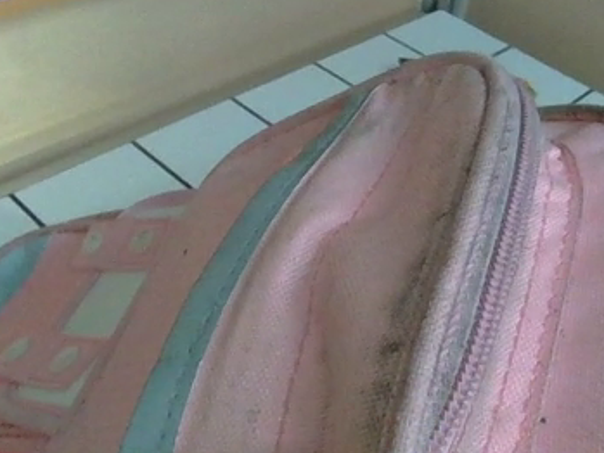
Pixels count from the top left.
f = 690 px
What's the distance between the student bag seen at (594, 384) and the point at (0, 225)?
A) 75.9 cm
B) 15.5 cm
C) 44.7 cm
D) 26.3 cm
C
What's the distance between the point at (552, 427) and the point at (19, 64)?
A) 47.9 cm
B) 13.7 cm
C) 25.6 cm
A
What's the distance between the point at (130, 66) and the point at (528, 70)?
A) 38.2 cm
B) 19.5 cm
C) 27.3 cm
A
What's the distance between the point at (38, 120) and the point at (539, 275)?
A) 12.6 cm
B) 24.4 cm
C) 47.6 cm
C
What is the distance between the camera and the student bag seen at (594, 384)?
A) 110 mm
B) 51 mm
A
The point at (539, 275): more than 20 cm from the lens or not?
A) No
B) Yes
A
